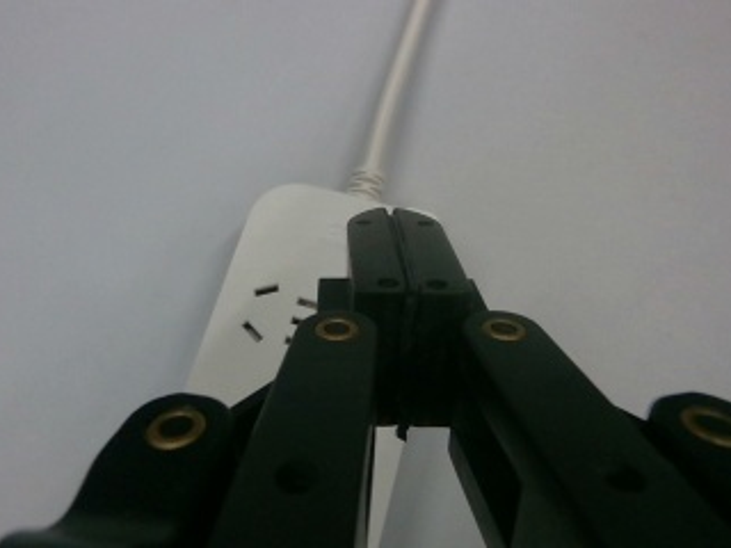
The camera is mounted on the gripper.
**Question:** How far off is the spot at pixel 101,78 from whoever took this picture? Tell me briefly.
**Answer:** Estimated at 21.9 cm.

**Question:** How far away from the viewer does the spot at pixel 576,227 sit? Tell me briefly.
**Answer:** Maybe 20.2 cm.

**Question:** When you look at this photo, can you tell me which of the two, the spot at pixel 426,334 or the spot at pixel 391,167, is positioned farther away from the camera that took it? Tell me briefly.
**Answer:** The farther one is the spot at pixel 391,167.

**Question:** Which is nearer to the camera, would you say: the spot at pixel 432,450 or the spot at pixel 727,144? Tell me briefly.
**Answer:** That would be the spot at pixel 432,450.

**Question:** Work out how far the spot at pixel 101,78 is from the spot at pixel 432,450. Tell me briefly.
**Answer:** Around 21.2 cm, point to point.

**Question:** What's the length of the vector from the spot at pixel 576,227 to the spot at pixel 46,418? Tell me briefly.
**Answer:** Roughly 21.5 cm.

